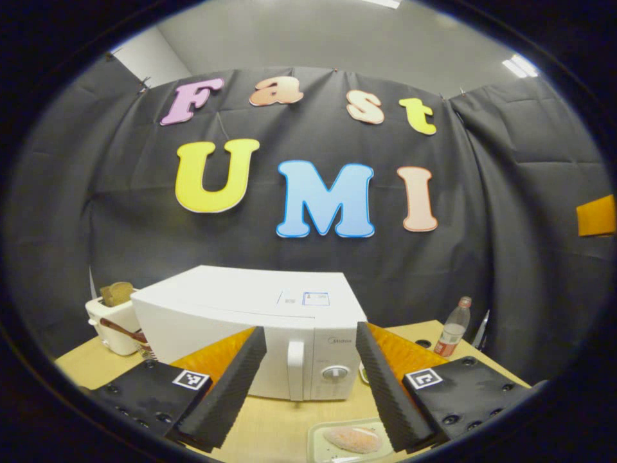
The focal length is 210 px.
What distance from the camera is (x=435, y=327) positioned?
0.584 meters

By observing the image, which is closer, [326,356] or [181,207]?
[326,356]

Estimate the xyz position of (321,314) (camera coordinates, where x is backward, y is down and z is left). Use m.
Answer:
(-0.287, 0.141, -0.019)

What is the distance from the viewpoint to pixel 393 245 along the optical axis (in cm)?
75.8

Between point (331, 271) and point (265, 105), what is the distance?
0.874 metres

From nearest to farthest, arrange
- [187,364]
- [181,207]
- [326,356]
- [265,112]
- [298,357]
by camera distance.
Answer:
[187,364] < [298,357] < [326,356] < [181,207] < [265,112]

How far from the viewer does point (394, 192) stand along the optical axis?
0.779 metres

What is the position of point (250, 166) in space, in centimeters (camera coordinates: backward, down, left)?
(-73.1, -28.1, 22.3)

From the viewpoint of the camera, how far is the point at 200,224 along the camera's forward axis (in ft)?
2.229

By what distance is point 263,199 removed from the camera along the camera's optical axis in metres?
0.728

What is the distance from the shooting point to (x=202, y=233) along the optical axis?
2.229 ft

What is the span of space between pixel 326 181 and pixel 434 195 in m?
0.500

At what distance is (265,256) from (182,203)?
39.4 centimetres

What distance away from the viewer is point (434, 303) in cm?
72.5

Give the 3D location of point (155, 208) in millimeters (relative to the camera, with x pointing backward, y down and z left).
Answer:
(-642, -108, 604)

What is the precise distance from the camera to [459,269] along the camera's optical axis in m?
0.731

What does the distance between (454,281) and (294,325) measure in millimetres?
829

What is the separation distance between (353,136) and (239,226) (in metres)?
0.632

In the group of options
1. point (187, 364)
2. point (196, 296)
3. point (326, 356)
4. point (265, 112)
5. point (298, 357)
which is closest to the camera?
point (187, 364)

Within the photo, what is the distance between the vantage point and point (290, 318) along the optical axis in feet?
0.887

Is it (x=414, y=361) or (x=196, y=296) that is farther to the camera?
(x=196, y=296)

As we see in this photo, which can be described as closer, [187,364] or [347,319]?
[187,364]

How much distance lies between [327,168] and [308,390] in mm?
788
